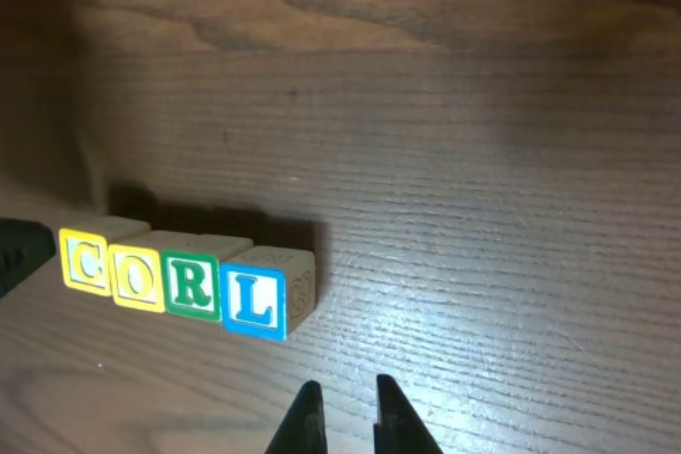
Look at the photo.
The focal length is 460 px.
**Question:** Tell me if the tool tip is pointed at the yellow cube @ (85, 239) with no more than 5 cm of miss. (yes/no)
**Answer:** No

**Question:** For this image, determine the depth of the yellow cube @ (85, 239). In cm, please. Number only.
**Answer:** 21.0

